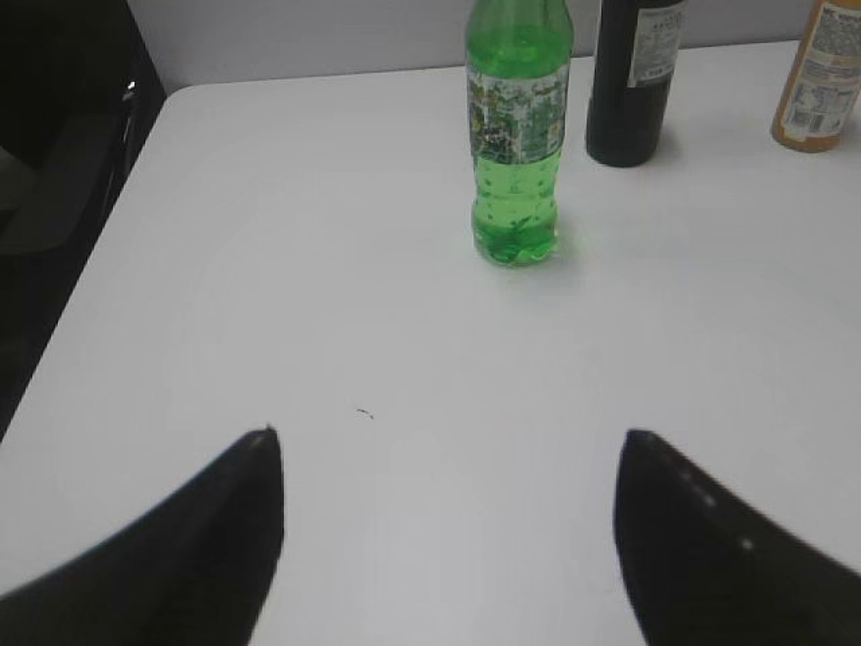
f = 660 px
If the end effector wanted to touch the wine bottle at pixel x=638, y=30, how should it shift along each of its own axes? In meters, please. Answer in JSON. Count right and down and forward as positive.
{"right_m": 0.136, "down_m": -0.089, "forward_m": 0.394}
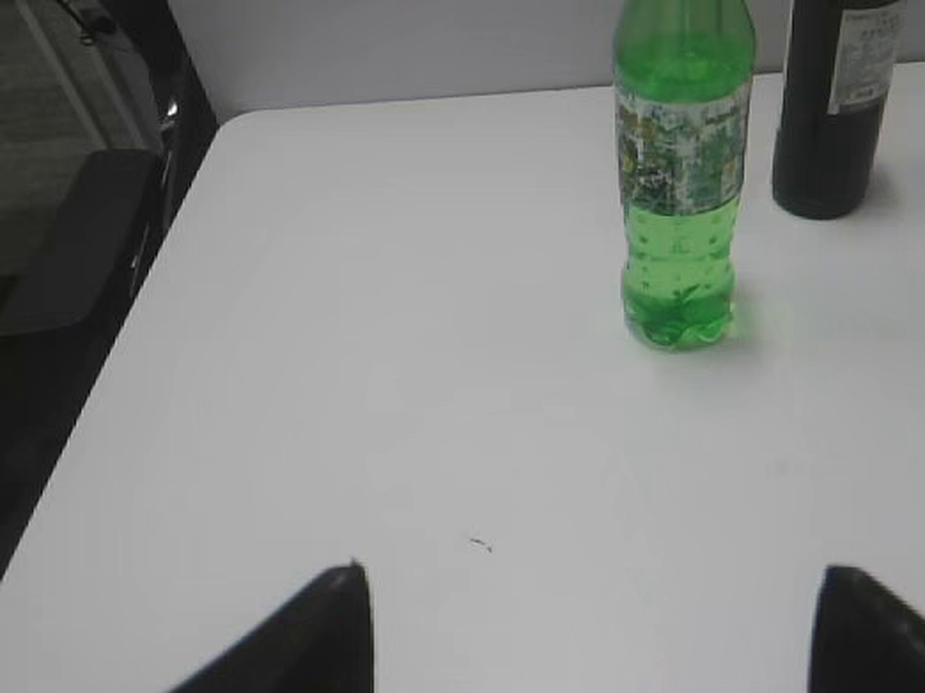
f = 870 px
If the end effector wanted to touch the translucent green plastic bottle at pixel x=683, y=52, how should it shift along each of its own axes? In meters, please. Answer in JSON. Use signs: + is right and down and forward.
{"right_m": 0.041, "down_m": -0.081, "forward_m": 0.280}
